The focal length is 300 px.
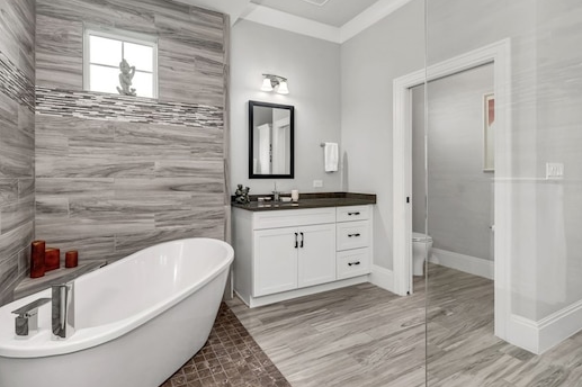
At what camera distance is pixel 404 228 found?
9.61 feet

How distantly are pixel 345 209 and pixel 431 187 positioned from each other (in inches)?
57.9

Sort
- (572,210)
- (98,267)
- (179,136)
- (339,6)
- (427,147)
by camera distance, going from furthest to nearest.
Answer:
(339,6)
(179,136)
(98,267)
(427,147)
(572,210)

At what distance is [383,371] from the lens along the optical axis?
180 cm

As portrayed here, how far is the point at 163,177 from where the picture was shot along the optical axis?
256 cm

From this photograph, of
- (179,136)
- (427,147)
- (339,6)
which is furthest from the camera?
(339,6)

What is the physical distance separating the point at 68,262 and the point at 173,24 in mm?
2131

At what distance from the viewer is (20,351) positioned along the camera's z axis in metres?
1.06

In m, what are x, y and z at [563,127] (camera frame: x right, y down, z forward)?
(1.00, -0.24, 1.12)

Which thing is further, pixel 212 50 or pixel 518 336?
pixel 212 50

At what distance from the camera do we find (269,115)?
3.18 metres

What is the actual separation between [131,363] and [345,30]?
376cm

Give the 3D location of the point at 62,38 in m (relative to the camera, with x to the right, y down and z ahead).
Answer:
(-1.74, -1.18, 2.14)

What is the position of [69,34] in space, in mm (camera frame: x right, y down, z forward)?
(-1708, -1226, 2161)

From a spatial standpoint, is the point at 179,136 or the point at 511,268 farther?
the point at 179,136

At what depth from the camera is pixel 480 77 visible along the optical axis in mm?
1357

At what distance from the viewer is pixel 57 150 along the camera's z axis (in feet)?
7.08

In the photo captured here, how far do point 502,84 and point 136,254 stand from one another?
7.92ft

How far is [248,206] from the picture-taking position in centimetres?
270

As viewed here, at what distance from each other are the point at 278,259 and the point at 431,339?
1443mm

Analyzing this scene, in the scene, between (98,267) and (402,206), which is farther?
(402,206)

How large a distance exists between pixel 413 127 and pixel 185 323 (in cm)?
310

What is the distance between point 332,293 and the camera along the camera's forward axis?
3.00 meters
